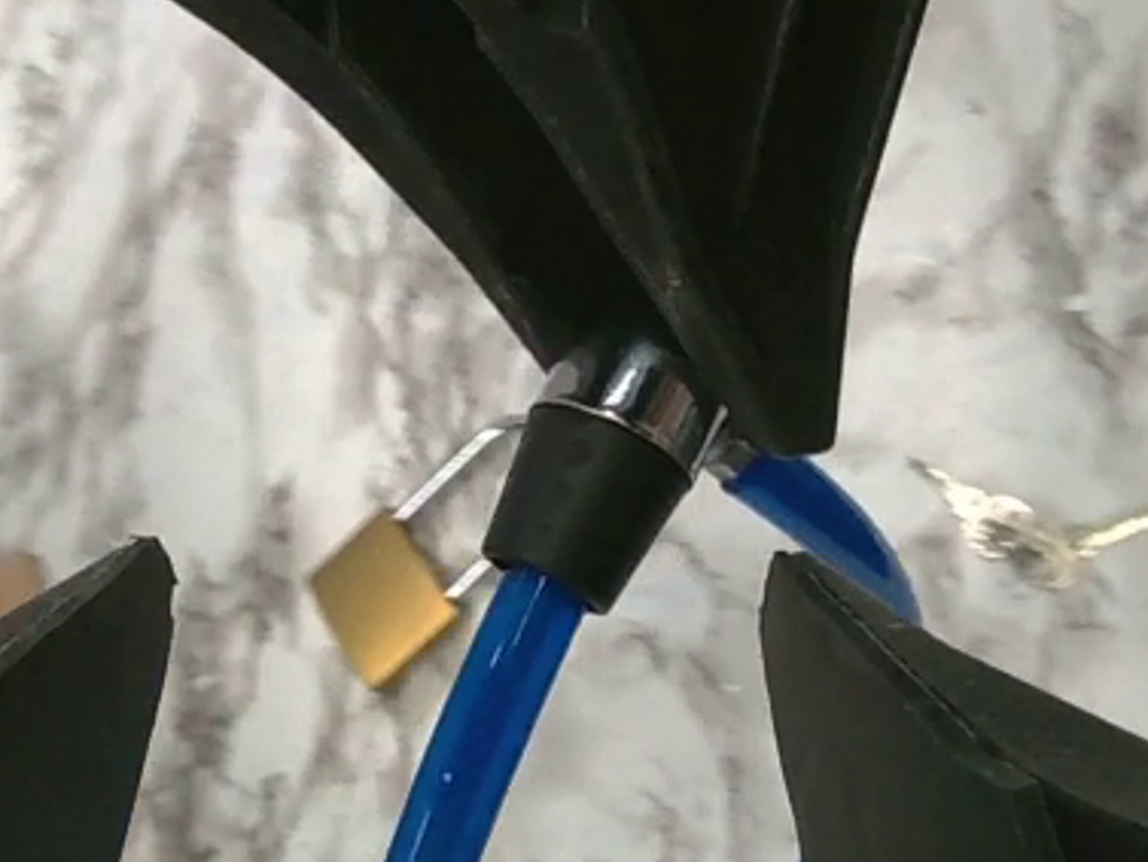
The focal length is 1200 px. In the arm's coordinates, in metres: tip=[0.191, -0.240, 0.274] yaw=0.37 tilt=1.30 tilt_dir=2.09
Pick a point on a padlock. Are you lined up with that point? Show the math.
Padlock: at (382, 601)
Spot straight below the gripper: (508, 605)
Offset right in the picture ≈ -0.175 m
Offset up in the picture ≈ 0.073 m
Picture right, in the arm's axes = (cos(yaw), sin(yaw)) = (cos(0.37), sin(0.37)) = (0.932, 0.362)
Picture up, in the arm's axes = (-sin(yaw), cos(yaw)) = (-0.362, 0.932)
Move = offset right × picture right + offset up × picture up = -0.175 × (0.932, 0.362) + 0.073 × (-0.362, 0.932) = (-0.190, 0.005) m
Goal = tip + move = (0.191, -0.240) + (-0.190, 0.005) = (0.001, -0.235) m
Length of the move = √((-0.190)² + 0.005²) = 0.190 m
Lined up (within 0.02 m)? 0.190 ≥ 0.02, so no
